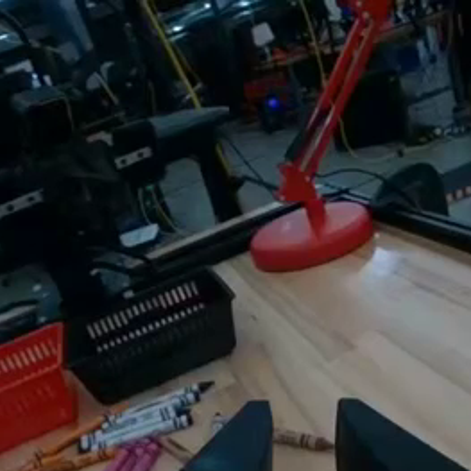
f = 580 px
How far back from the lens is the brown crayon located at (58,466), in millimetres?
438
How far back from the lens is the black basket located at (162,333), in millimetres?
504
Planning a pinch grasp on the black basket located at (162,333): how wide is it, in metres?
0.143
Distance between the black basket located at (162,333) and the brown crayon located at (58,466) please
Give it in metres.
0.137
